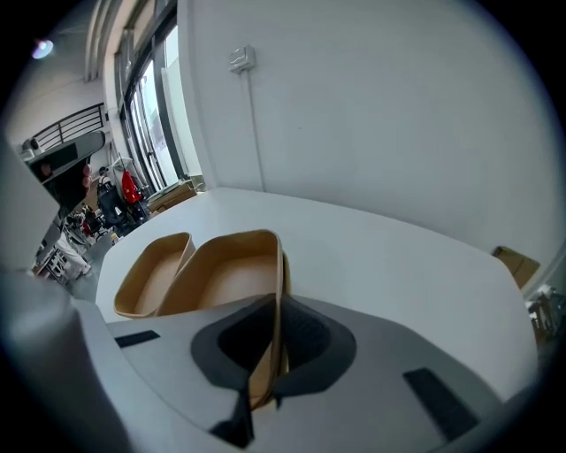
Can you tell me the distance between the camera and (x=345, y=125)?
0.990ft

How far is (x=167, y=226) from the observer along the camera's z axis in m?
0.369

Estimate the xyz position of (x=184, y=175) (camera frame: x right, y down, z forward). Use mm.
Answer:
(-1103, -590, 1284)

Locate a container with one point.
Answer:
[221,274]

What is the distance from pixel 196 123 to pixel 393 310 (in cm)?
88.2

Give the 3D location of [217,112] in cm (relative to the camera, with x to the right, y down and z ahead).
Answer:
(-26.0, -47.6, 42.5)

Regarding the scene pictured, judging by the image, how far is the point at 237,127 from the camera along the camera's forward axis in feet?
1.440

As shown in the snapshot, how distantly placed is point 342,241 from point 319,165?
273 mm

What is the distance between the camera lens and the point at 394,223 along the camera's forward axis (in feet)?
0.889

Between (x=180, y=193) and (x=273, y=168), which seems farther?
(x=180, y=193)

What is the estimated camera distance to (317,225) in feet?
0.985

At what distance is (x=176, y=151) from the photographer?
112.4 centimetres

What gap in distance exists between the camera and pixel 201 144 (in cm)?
53.5

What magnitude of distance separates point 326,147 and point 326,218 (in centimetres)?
22.7

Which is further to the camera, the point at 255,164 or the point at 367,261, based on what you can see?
the point at 255,164

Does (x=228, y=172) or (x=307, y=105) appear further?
(x=228, y=172)

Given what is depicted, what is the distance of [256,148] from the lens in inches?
18.02

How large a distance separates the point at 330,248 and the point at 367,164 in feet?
0.968
